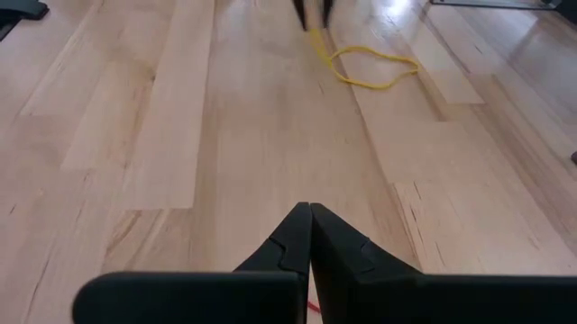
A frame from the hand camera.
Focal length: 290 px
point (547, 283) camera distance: 3.5 centimetres.
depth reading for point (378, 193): 21.0 centimetres.
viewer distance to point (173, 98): 25.2 centimetres.
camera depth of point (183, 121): 23.7 centimetres.
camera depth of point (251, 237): 18.1 centimetres.
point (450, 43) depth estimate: 36.1 centimetres.
